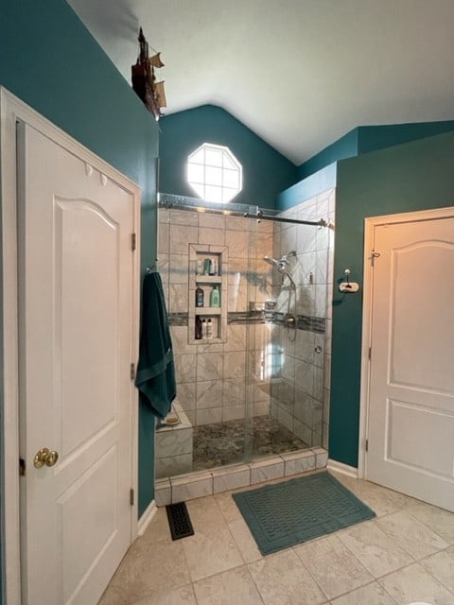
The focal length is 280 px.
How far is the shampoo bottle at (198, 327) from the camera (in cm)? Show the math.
Edges: (198, 315), (198, 339)
Real size ≈ 27.0 cm
Apparent size = 339 - 315 = 24 px
Distance from the camera = focal length × real size / apparent size = 280 × 27.0 / 24 = 315.0 cm
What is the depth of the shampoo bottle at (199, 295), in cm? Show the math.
Edges: (199, 286), (199, 307)
Real size ≈ 22.9 cm
Apparent size = 307 - 286 = 21 px
Distance from the camera = focal length × real size / apparent size = 280 × 22.9 / 21 = 305.3 cm
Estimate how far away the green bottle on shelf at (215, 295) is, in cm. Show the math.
Edges: (215, 285), (214, 307)
Real size ≈ 25.3 cm
Apparent size = √((215 - 214)² + (307 - 285)²) = 22 px
Distance from the camera = focal length × real size / apparent size = 280 × 25.3 / 22 = 322.0 cm
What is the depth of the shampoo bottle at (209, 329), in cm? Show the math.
Edges: (209, 318), (209, 338)
Real size ≈ 23.4 cm
Apparent size = 338 - 318 = 20 px
Distance from the camera = focal length × real size / apparent size = 280 × 23.4 / 20 = 327.6 cm
